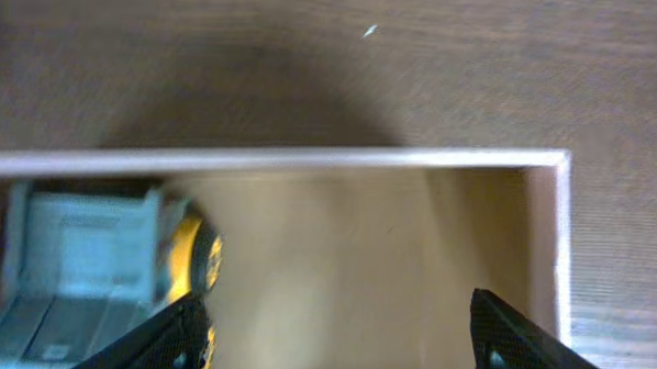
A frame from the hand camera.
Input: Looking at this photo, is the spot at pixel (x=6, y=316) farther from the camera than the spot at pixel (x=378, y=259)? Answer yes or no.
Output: No.
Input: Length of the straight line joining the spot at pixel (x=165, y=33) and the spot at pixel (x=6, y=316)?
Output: 5.5 in.
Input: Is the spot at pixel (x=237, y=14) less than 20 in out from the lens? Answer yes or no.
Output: Yes.
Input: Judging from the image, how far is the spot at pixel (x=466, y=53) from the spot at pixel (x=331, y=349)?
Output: 6.9 in.
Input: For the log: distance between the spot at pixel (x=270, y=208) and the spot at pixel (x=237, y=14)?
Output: 4.0 in.
